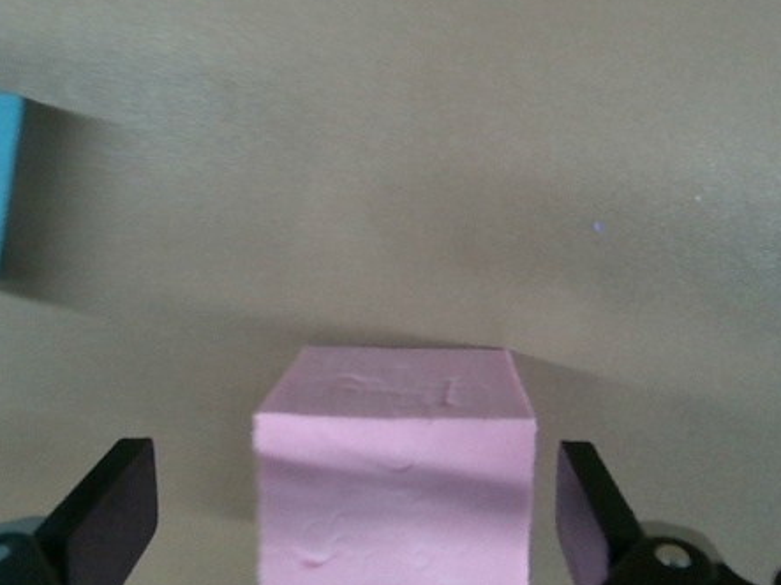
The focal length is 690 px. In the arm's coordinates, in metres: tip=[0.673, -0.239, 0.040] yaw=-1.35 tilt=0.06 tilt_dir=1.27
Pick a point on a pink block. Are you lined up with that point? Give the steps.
Pink block: at (394, 494)
Spot straight below the gripper: (355, 479)
Offset right in the picture ≈ 0.010 m
Offset up in the picture ≈ 0.003 m
Picture right, in the arm's axes = (cos(yaw), sin(yaw)) = (cos(-1.35), sin(-1.35)) = (0.219, -0.976)
Picture up, in the arm's axes = (-sin(yaw), cos(yaw)) = (0.976, 0.219)
Move = offset right × picture right + offset up × picture up = 0.010 × (0.219, -0.976) + 0.003 × (0.976, 0.219) = (0.005, -0.009) m
Target = tip + move = (0.673, -0.239) + (0.005, -0.009) = (0.678, -0.248) m
Distance to move = √(0.005² + (-0.009)²) = 0.010 m
Lined up (within 0.02 m)? 0.010 < 0.02, so yes
